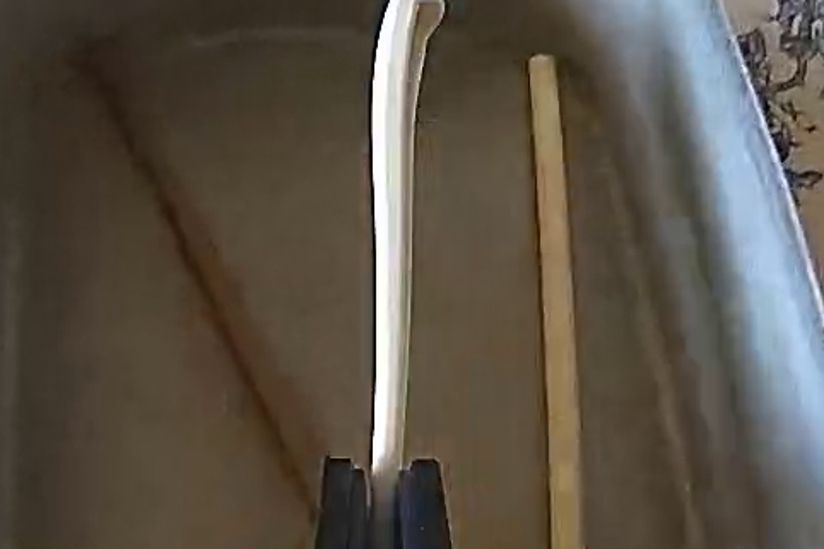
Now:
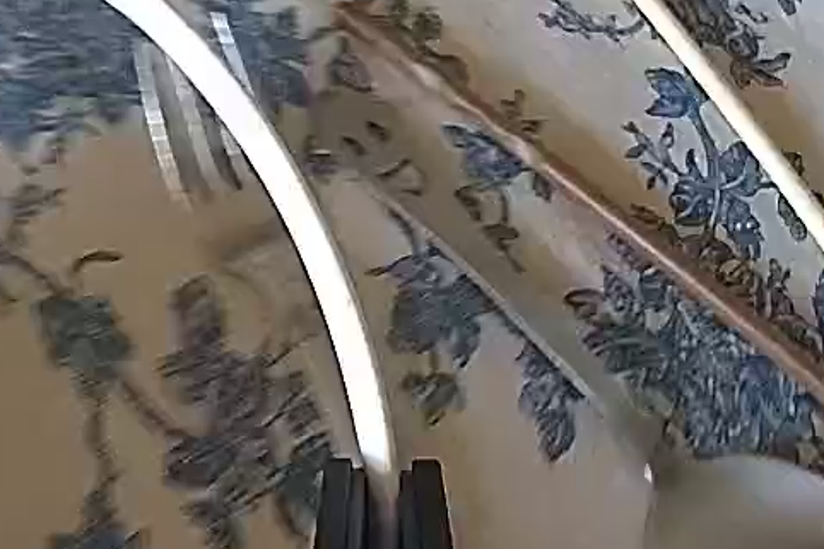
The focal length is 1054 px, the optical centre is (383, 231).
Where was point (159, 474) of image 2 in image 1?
out of view
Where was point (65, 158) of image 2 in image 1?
out of view
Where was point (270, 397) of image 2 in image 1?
out of view
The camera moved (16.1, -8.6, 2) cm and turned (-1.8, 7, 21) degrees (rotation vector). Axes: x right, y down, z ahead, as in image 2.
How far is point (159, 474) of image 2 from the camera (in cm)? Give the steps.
Match in image 1: out of view, so can't triangulate
Depth ~ 20.1 cm
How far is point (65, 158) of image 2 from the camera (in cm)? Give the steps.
Match in image 1: out of view, so can't triangulate
Depth ~ 23.4 cm
